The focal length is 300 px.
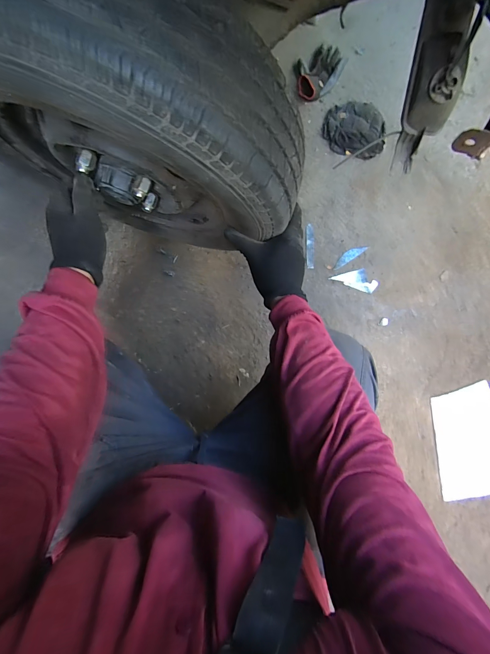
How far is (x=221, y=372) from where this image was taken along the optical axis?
0.837m

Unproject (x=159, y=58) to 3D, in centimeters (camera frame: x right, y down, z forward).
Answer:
(-6.8, -21.6, 23.1)

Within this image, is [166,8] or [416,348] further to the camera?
[416,348]

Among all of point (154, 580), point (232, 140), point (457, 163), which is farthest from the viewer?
point (457, 163)

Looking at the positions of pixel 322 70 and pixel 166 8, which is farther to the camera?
pixel 322 70

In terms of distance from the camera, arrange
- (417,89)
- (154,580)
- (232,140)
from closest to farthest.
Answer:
1. (154,580)
2. (232,140)
3. (417,89)

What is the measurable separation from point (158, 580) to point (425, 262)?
0.871m

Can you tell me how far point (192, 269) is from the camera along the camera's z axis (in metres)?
0.873

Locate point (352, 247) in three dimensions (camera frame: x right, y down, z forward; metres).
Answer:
(0.305, -0.227, 0.813)

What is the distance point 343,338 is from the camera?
477 millimetres

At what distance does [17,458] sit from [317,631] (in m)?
0.309

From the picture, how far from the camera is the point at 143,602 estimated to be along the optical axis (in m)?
0.227

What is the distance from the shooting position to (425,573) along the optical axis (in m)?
0.225

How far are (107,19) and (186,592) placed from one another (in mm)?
442

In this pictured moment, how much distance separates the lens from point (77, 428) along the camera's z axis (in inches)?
15.59

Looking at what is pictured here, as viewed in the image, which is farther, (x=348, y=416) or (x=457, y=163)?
(x=457, y=163)

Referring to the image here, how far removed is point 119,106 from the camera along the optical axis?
0.823ft

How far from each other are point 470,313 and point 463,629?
2.543 ft

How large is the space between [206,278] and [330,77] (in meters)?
0.713

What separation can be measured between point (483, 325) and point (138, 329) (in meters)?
0.947

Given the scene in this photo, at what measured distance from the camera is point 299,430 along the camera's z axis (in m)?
0.379

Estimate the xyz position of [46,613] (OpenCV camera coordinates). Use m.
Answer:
(-0.132, 0.190, 0.215)

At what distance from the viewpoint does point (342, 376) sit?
0.385 m
